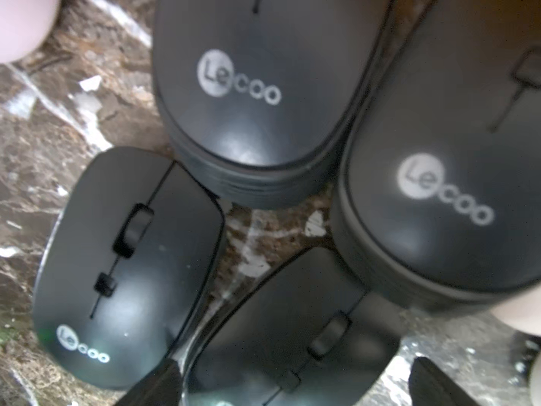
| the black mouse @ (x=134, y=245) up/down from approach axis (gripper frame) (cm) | up by 4.5 |
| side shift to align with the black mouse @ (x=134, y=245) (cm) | left by 5.4 |
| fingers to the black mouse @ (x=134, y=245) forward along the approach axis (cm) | 1.0 |
